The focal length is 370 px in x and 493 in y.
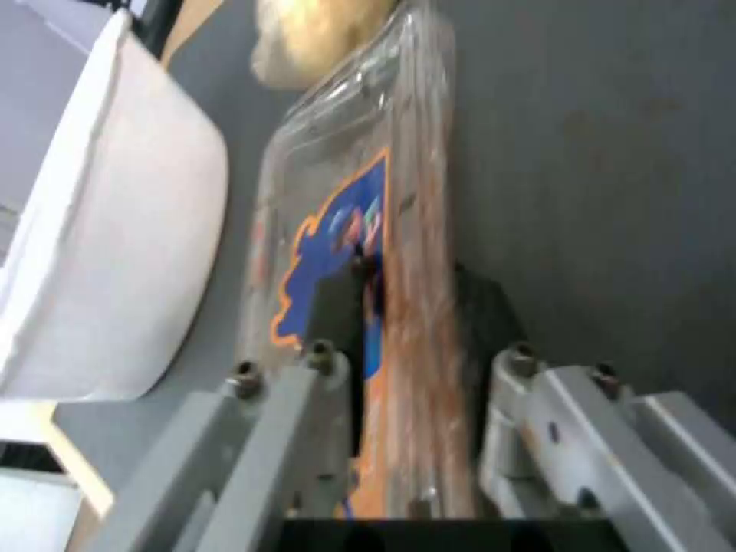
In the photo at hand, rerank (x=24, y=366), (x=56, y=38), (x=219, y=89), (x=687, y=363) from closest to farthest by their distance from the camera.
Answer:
1. (x=687, y=363)
2. (x=24, y=366)
3. (x=219, y=89)
4. (x=56, y=38)

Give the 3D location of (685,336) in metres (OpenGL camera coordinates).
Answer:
(0.079, -0.011, -0.092)

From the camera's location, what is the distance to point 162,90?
25.6 cm

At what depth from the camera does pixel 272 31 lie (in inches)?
8.20

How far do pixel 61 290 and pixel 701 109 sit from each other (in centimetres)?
27.3

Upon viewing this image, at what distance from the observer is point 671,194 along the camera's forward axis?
0.101 metres

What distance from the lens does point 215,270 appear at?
10.66 inches

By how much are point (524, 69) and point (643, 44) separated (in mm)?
36

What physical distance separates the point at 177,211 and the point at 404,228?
7.49 inches

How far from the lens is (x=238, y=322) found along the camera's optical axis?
231mm

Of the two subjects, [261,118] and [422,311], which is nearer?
[422,311]

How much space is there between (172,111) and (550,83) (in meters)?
0.242

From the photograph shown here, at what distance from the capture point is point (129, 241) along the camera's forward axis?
0.224 meters

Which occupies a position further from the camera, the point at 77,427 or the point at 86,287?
the point at 77,427

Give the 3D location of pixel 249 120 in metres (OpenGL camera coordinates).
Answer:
(-0.095, 0.093, -0.295)

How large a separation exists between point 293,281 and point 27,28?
3.813 ft

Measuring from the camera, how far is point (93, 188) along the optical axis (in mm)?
206

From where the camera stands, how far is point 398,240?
12.9 centimetres

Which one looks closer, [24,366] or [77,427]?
[24,366]

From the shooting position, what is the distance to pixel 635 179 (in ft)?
0.350

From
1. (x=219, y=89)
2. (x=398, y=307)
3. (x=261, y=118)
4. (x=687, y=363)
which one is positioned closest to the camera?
(x=687, y=363)

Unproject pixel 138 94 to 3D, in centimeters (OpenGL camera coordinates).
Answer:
(-14.7, 8.7, -23.6)
